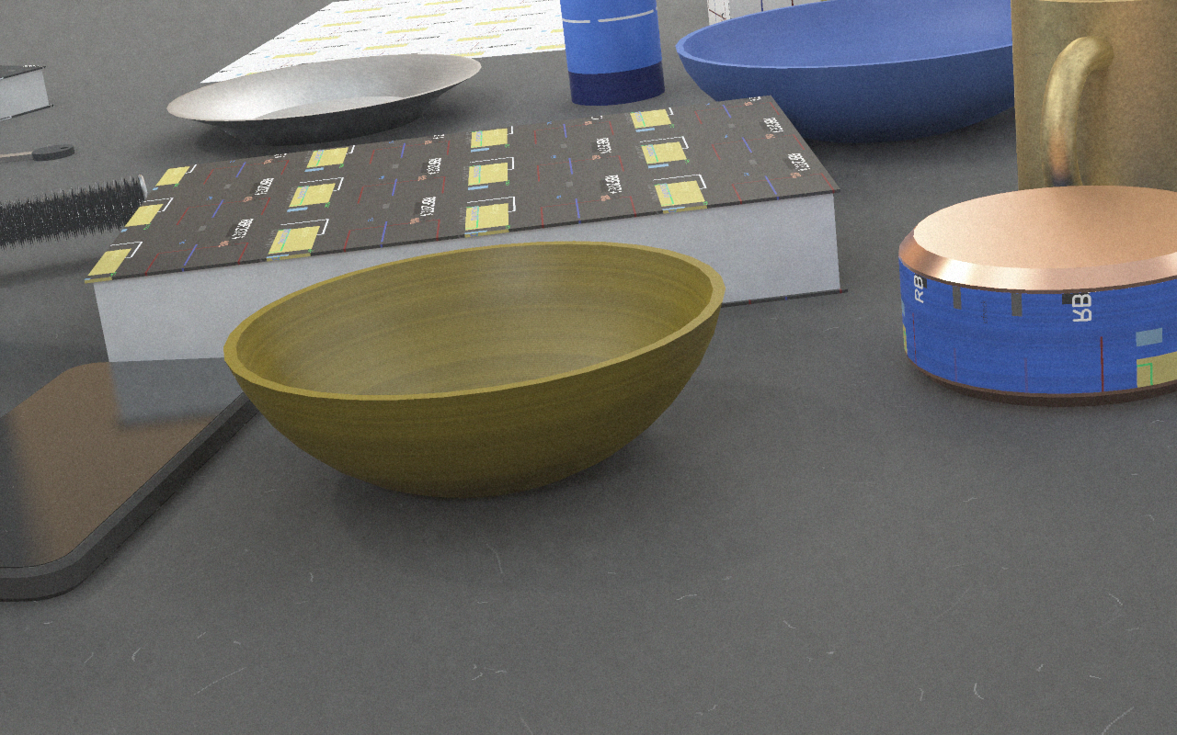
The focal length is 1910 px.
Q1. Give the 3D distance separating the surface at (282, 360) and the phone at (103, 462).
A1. roughly 0.051 m

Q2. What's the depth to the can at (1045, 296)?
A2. roughly 0.448 m

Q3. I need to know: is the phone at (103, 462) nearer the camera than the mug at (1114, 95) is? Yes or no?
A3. yes

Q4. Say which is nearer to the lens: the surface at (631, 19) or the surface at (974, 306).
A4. the surface at (974, 306)

